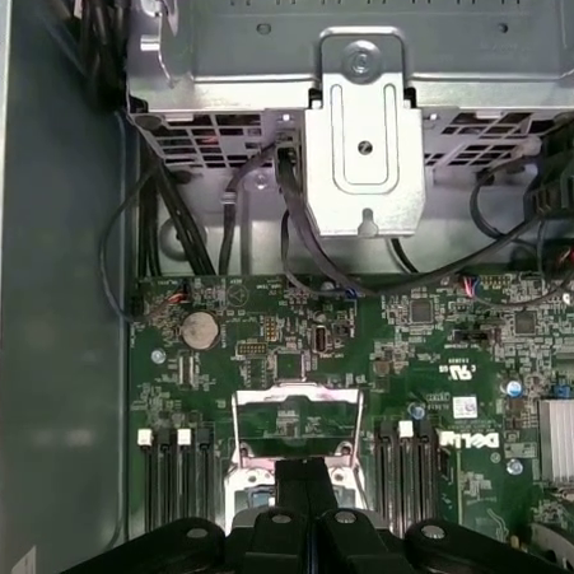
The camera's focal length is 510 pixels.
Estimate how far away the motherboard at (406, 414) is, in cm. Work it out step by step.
Physical span ~ 12.8 cm
Endpoints: (403, 528), (411, 291)
Span in pixels = sqrt((411 - 403)**2 + (528 - 291)**2) = 237 px
Distance from the camera = focal length * physical span / span in pixels = 510 * 12.8 / 237 = 27.5 cm
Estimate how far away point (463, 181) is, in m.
0.304
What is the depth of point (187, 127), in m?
0.229
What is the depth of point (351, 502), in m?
0.271
